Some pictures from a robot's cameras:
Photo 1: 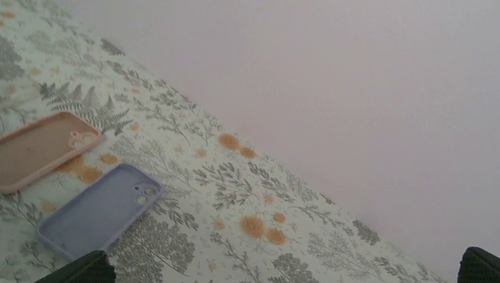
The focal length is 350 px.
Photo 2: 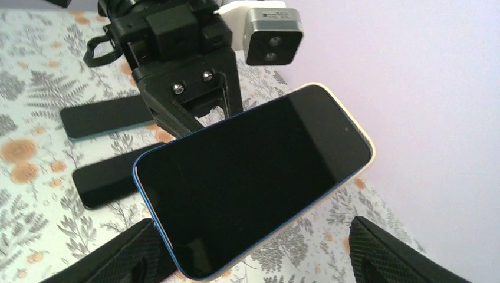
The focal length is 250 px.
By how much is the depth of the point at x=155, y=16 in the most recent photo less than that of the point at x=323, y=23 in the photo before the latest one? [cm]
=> 35.6
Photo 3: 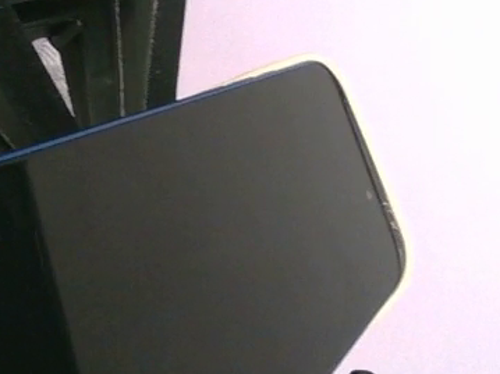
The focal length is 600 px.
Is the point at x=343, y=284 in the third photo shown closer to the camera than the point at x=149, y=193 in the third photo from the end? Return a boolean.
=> True
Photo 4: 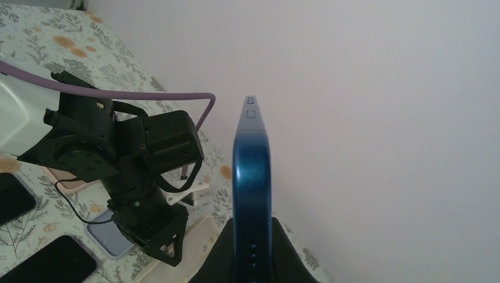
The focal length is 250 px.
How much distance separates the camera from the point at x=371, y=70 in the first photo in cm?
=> 49.8
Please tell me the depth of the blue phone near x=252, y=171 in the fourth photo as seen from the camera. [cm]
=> 6.2
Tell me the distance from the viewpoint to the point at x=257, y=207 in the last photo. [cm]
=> 6.2
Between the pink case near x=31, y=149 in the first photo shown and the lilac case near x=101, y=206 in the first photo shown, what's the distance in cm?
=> 12.3
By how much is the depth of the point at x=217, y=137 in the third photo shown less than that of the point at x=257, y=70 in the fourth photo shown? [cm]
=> 42.5
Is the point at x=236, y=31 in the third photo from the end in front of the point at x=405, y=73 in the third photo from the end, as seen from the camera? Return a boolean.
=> True
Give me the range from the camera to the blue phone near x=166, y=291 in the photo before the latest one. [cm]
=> 10.3
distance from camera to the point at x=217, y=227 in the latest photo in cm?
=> 52.3
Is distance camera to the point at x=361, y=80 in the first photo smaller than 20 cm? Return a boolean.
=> False
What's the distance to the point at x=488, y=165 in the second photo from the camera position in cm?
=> 41.1
